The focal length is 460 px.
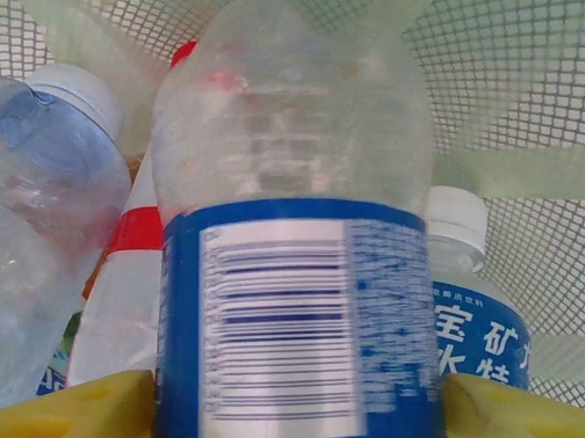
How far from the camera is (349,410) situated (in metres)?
0.069

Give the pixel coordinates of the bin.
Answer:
(527,93)

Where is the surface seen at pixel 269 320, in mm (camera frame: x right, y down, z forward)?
(-4, 16, 71)

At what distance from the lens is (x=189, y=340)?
0.075 meters

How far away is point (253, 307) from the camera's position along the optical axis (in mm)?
72

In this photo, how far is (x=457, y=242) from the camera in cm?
14.7

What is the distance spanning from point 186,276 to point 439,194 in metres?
0.106

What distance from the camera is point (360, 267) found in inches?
2.94

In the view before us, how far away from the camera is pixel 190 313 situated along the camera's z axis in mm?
77

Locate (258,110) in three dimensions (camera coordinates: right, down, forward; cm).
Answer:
(-0.6, -2.0, 8.6)

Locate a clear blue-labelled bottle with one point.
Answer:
(295, 243)

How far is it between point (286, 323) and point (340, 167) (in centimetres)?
3.0

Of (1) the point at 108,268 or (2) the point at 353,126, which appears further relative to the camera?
(1) the point at 108,268

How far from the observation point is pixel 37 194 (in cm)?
13.1

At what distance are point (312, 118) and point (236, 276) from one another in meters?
0.033

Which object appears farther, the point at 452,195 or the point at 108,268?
the point at 452,195

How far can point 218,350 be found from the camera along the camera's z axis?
0.072 meters

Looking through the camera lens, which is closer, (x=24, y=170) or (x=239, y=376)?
(x=239, y=376)
